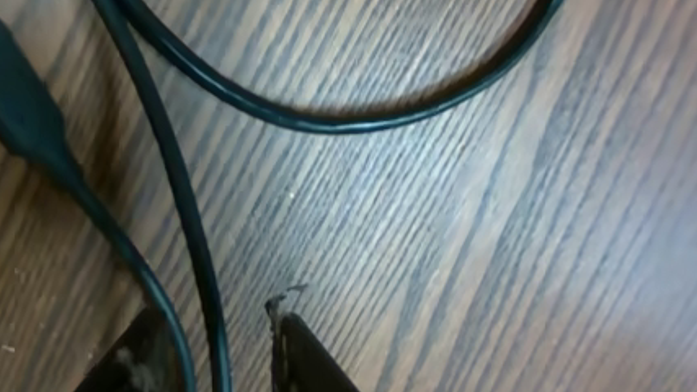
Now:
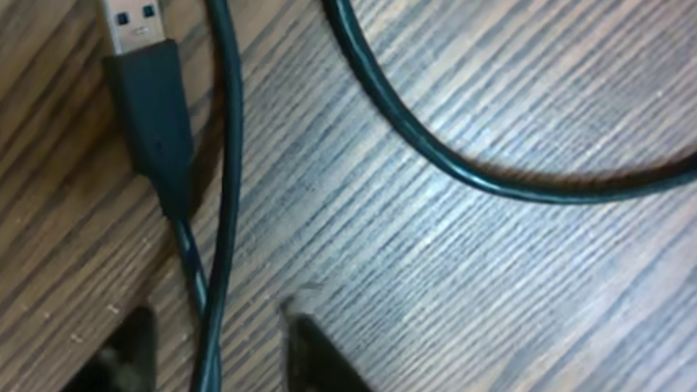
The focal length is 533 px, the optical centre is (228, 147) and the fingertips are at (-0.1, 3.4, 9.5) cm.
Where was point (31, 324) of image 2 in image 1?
out of view
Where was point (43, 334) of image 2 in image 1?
out of view
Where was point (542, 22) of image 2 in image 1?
out of view
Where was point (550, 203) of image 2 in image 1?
[391, 128]
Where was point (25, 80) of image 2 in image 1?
out of view
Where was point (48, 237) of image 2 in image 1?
out of view
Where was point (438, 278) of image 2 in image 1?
[314, 227]
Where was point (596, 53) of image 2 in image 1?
out of view
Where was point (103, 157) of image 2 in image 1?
out of view
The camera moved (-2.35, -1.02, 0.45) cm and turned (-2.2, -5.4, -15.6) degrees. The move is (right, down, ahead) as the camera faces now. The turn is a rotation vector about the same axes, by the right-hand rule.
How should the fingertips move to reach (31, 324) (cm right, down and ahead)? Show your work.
In image 1: out of view, so can't triangulate
Depth by eye ~ 13.1 cm
Right of the camera = (x - centre x) * depth / focal length = (31 - 228) * 13.1 / 533 = -4.8 cm
Down from the camera = (y - centre y) * depth / focal length = (324 - 147) * 13.1 / 533 = 4.4 cm
Offset = (right, down, depth) - fingertips = (-4.8, 4.4, 13.1) - (-0.1, 3.4, 9.5) = (-4.7, 1.0, 3.6) cm
Is that point where the fingertips would close? no
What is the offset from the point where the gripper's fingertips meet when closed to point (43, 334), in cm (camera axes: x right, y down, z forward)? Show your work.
In image 1: out of view, so can't triangulate
Depth by eye ~ 13.2 cm
Right of the camera = (x - centre x) * depth / focal length = (43 - 228) * 13.2 / 533 = -4.6 cm
Down from the camera = (y - centre y) * depth / focal length = (334 - 147) * 13.2 / 533 = 4.6 cm
Offset = (right, down, depth) - fingertips = (-4.6, 4.6, 13.2) - (-0.1, 3.4, 9.5) = (-4.5, 1.2, 3.7) cm
Is that point where the fingertips would close? no
